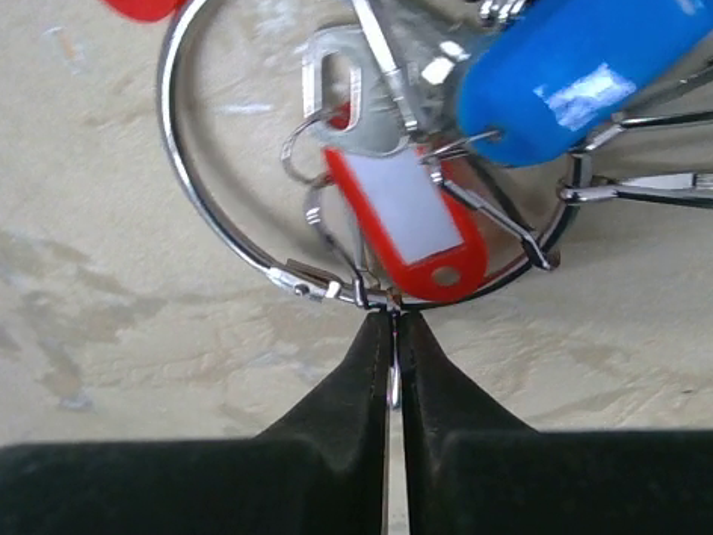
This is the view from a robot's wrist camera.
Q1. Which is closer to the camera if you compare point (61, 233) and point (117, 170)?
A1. Point (117, 170) is the nearer one.

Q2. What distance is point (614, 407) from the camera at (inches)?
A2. 6.6 inches from the camera.

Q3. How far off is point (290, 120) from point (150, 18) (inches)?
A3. Estimated: 1.2 inches.

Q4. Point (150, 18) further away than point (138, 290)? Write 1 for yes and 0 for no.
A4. 0

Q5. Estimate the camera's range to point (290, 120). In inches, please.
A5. 4.7 inches, roughly.

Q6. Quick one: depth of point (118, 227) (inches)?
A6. Looks like 6.2 inches.

